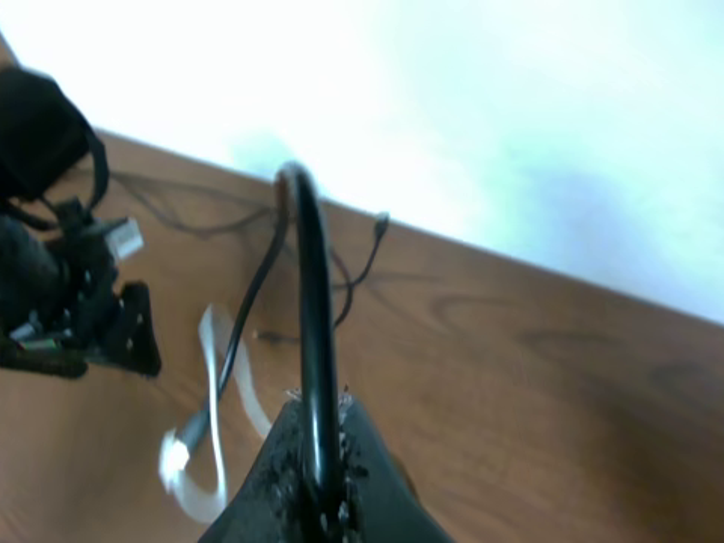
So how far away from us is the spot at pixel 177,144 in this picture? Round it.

77 centimetres

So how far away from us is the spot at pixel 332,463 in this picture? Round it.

7 centimetres

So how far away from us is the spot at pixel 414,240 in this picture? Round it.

66 centimetres

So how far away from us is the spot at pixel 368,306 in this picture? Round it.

60 centimetres

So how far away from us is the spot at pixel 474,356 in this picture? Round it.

56 centimetres

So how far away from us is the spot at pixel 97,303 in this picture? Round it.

31 centimetres

